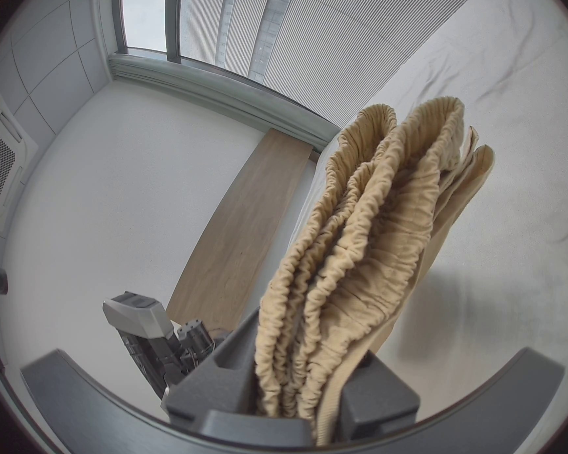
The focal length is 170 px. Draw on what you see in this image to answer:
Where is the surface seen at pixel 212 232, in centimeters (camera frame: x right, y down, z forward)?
(-41.8, 3.6, 95.6)

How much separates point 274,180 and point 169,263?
0.847m

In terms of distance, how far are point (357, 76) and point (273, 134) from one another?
0.744m

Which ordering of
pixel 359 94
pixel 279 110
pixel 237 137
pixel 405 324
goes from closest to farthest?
pixel 405 324, pixel 359 94, pixel 279 110, pixel 237 137

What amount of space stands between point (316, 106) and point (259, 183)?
722 mm

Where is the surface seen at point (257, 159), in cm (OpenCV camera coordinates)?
(-19.0, -47.8, 115.0)

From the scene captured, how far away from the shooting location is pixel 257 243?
3.268ft

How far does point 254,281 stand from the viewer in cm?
93.2

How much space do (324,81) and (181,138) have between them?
1.098 metres

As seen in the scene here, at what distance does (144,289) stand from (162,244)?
0.295 metres

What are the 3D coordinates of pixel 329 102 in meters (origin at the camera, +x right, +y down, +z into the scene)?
(0.314, -0.877, 1.003)

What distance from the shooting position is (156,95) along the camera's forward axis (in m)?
1.066

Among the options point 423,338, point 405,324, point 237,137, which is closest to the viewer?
point 423,338

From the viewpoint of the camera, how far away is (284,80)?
965 mm

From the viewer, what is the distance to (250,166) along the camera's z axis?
44.18 inches

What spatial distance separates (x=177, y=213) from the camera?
957 mm

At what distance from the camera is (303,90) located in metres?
0.997

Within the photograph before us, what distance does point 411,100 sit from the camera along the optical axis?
38.1 cm

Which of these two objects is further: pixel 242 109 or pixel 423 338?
pixel 242 109

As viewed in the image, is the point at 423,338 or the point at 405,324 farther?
the point at 405,324

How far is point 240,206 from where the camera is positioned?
3.384 ft

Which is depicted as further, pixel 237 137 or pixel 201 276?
pixel 237 137

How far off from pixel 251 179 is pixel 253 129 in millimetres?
536
